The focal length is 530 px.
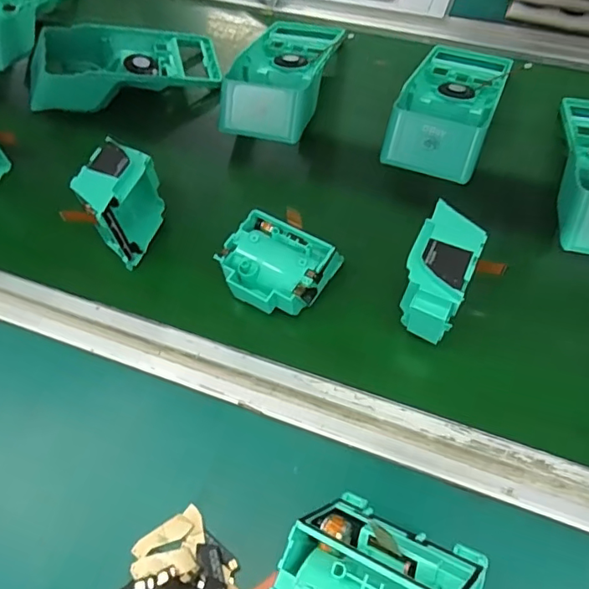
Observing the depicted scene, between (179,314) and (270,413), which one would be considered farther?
(179,314)

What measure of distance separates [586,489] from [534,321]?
126 millimetres

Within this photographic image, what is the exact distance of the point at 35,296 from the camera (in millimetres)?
429

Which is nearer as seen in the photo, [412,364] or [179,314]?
[412,364]

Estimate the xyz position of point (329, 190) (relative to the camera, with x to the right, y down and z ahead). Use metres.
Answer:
(0.031, -0.094, 0.477)

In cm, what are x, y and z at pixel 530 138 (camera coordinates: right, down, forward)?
(21.8, -14.5, 49.1)

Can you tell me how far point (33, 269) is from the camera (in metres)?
0.49

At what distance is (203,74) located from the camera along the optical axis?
550 millimetres

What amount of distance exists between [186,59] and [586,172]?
0.41 m

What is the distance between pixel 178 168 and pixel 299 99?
0.13 m

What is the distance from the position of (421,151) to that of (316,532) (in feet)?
1.07

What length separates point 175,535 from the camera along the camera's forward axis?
327 millimetres

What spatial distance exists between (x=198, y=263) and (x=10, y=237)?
7.62 inches

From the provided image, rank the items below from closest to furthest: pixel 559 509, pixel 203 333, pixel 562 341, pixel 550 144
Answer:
pixel 559 509, pixel 562 341, pixel 203 333, pixel 550 144

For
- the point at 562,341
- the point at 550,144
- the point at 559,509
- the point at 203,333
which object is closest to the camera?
the point at 559,509

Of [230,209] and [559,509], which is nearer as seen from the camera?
[559,509]

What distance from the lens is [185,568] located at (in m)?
0.32

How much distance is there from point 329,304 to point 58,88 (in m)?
0.33

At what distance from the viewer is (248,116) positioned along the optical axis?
47.5cm

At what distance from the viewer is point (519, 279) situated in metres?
0.42

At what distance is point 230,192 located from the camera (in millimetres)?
477

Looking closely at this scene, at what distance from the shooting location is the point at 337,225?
449 mm

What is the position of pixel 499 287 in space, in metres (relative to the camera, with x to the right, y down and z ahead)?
(0.164, -0.006, 0.423)
